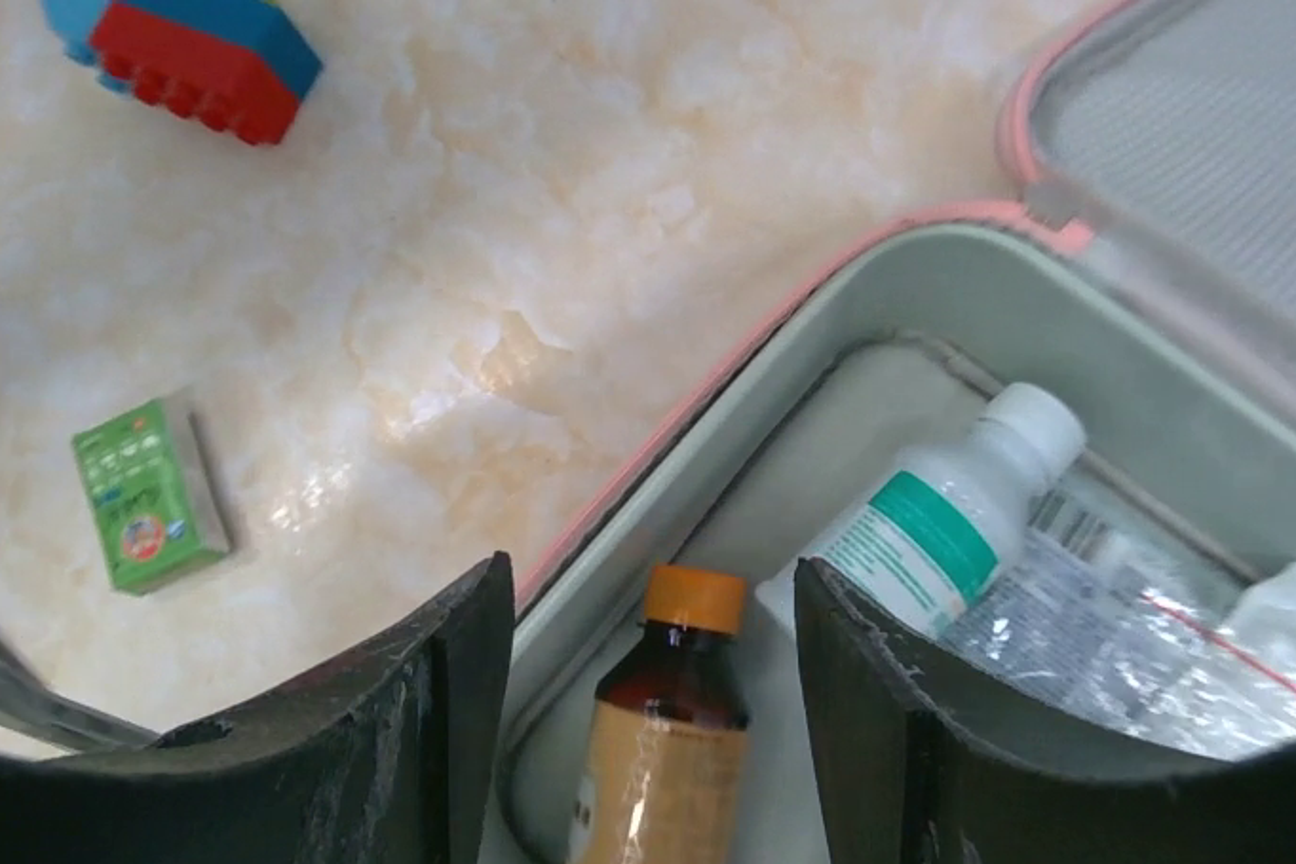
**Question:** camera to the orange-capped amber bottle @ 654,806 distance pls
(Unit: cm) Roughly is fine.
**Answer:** 21

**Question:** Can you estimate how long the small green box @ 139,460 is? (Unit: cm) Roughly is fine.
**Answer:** 6

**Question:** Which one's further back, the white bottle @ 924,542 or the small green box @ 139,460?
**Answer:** small green box

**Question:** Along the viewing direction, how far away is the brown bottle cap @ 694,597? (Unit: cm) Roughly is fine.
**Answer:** 23

